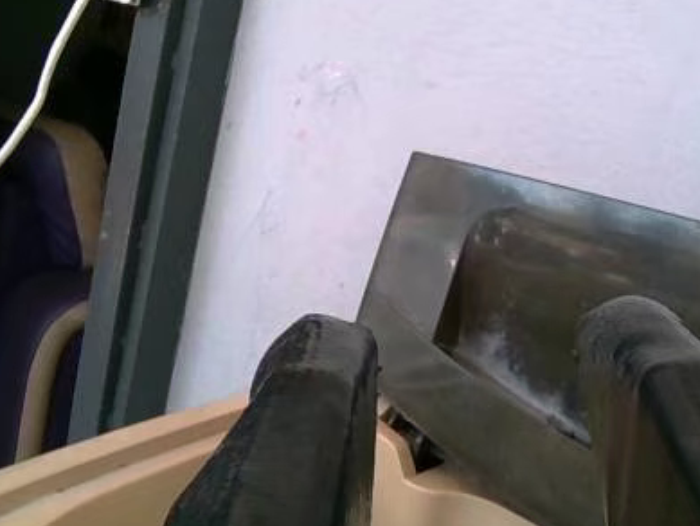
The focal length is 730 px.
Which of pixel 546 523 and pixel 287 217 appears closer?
pixel 546 523

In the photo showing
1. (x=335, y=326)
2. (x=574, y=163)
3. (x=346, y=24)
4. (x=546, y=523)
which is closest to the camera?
(x=335, y=326)

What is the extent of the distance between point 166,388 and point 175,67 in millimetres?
340

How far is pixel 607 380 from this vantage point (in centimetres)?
8.2

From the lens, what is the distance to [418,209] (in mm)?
447

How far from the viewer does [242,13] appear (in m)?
0.74

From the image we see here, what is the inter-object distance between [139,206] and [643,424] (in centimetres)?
73.3

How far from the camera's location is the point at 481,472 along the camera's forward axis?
1.247 ft

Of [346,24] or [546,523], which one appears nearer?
[546,523]

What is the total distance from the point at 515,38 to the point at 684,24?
126 mm

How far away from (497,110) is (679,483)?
20.71 inches

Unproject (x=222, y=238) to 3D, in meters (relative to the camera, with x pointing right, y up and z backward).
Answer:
(-0.129, 0.024, -0.764)

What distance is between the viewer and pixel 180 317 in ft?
2.64

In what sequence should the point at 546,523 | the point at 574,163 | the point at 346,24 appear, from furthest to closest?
the point at 346,24, the point at 574,163, the point at 546,523

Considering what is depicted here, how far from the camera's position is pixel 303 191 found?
688 millimetres

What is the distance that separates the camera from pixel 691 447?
0.204 ft

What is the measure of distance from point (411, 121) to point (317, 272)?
0.17 meters

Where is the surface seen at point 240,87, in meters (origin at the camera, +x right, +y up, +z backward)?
(-0.107, 0.173, -0.741)

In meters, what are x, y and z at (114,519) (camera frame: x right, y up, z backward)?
(-0.101, -0.111, -0.324)

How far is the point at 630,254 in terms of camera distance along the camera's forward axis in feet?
1.18

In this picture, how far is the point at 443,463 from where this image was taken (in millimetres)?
414

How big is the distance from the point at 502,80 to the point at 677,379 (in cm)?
52.0

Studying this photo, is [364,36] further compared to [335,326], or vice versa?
[364,36]
